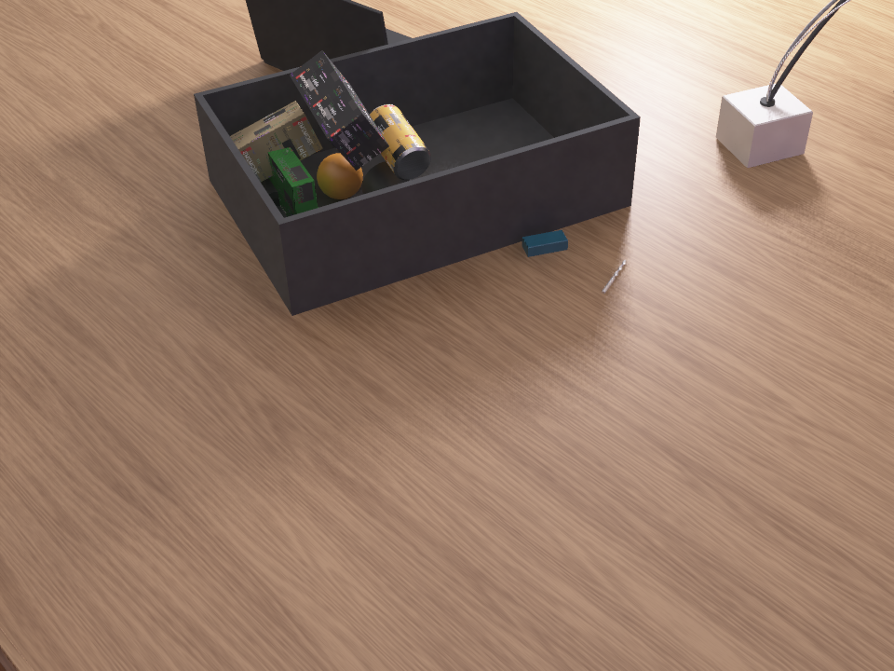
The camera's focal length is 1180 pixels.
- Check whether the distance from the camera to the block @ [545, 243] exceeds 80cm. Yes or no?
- Yes.
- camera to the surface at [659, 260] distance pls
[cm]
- 185cm.
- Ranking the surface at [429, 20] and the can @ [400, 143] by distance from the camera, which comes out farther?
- The surface at [429, 20].
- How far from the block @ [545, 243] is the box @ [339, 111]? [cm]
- 38cm.
